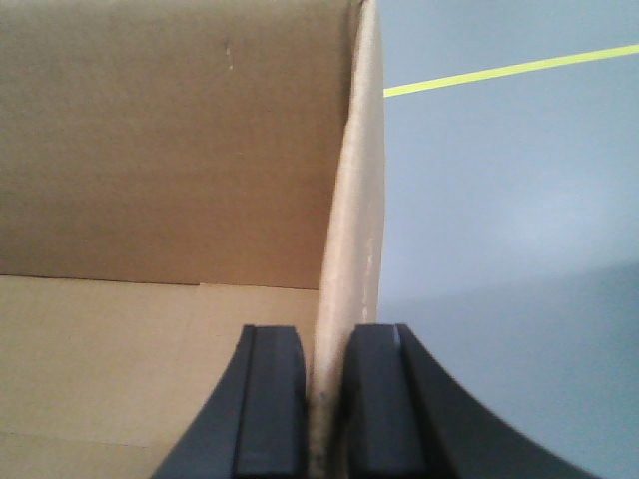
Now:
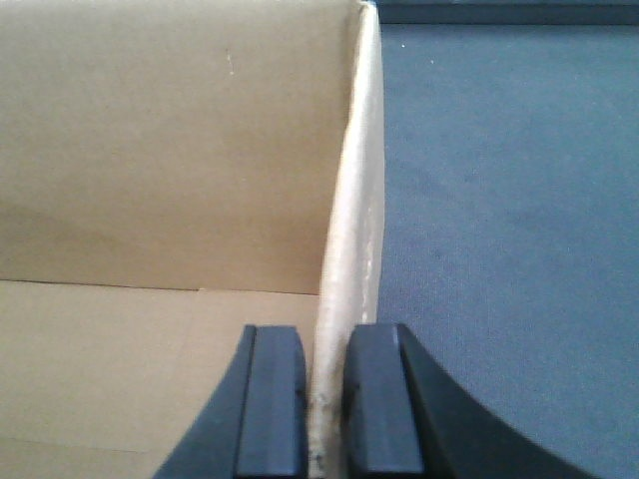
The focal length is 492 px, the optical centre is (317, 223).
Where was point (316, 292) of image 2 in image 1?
[316, 289]
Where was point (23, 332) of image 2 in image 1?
[17, 328]
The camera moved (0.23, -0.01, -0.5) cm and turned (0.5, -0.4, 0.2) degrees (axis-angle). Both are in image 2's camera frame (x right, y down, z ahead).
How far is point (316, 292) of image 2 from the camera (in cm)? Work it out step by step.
Match in image 1: (316, 289)
Lens distortion: small
With the camera's turn undone = (316, 289) rotated by (-0.5, 0.4, -0.2) degrees = (320, 293)
Parallax in x = 320 - 316 = 4 px, too small to triangulate
Estimated depth ≈ 36.2 cm
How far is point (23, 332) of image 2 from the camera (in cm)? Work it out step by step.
Match in image 1: (17, 328)
Lens distortion: small
With the camera's turn undone = (17, 328) rotated by (-0.5, 0.4, -0.2) degrees = (22, 333)
Parallax in x = 22 - 23 = -1 px, too small to triangulate
Estimated depth ≈ 36.9 cm
